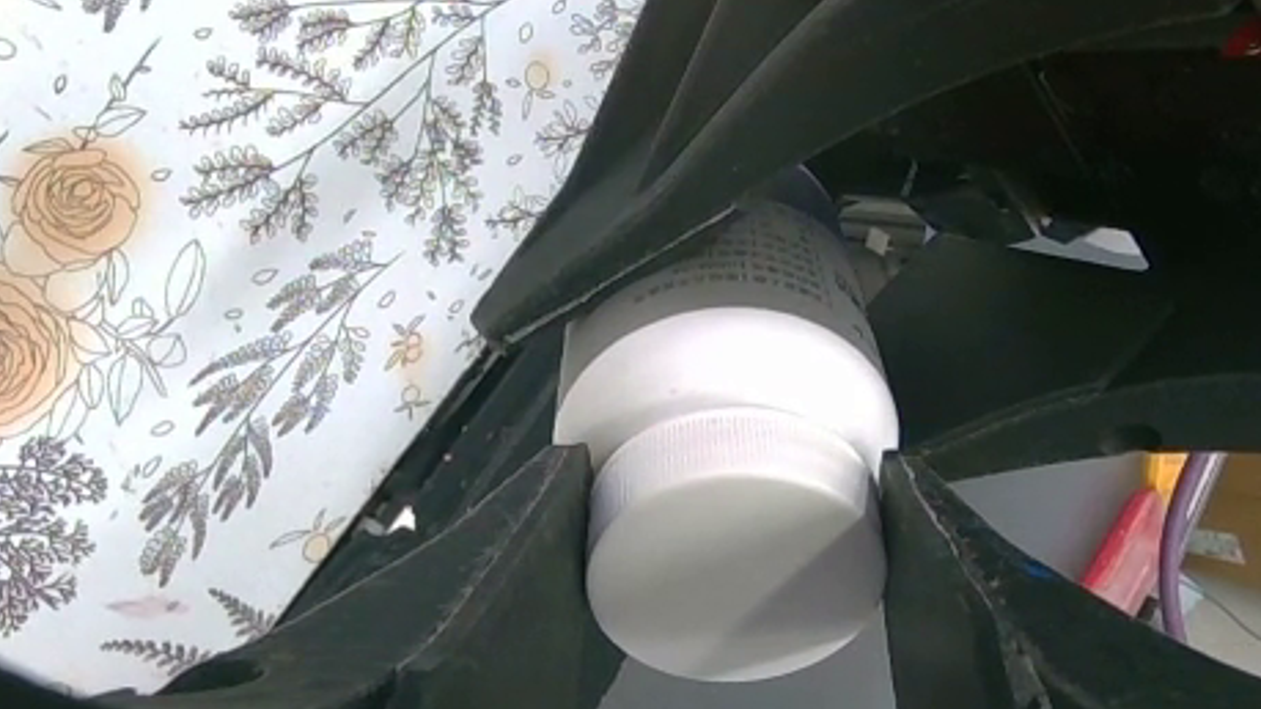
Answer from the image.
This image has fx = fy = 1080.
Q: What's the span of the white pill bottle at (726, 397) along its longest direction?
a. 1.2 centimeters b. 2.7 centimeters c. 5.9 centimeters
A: c
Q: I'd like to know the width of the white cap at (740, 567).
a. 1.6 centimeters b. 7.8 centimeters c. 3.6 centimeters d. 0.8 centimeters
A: c
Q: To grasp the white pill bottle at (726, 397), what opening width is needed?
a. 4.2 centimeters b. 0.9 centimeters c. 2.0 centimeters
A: a
